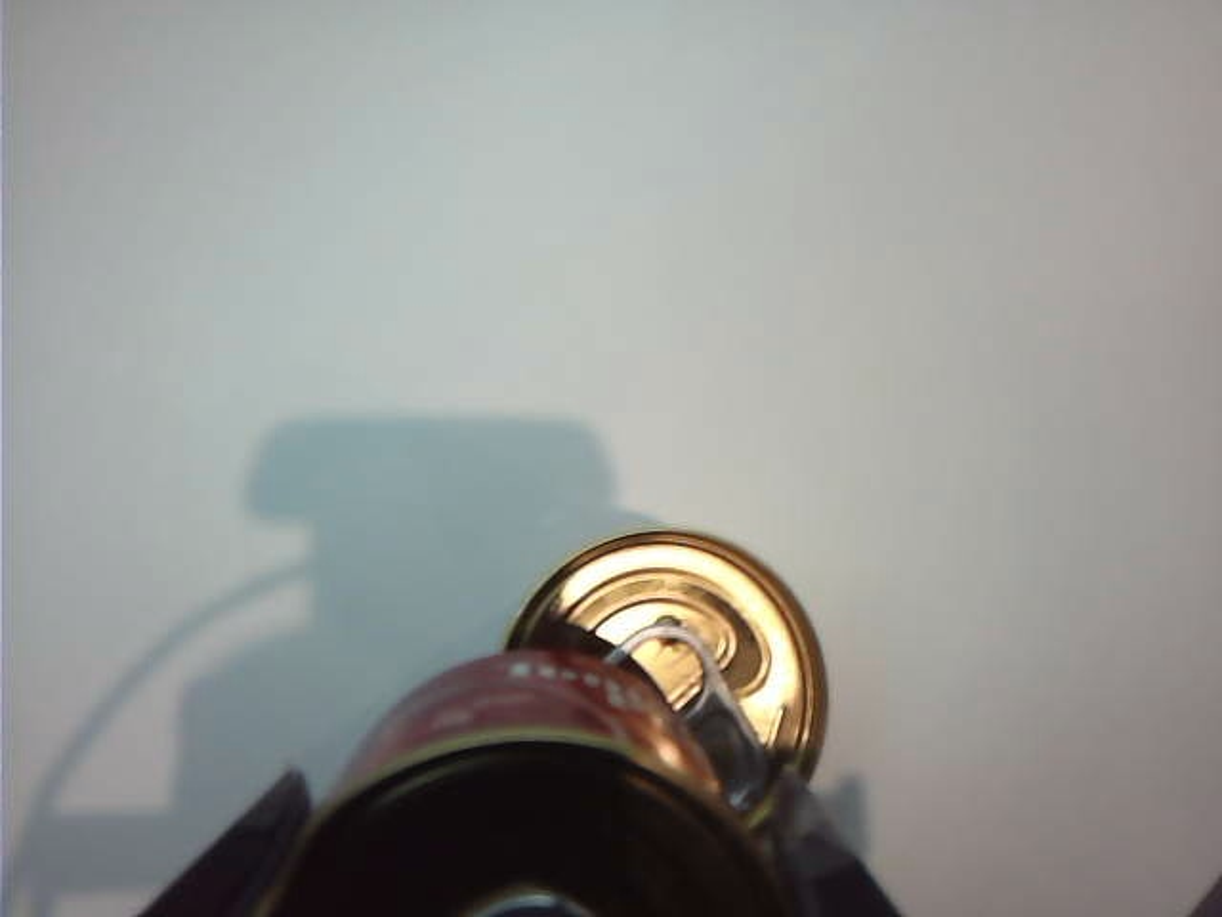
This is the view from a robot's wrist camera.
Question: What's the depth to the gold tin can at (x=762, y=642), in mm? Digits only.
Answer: 141

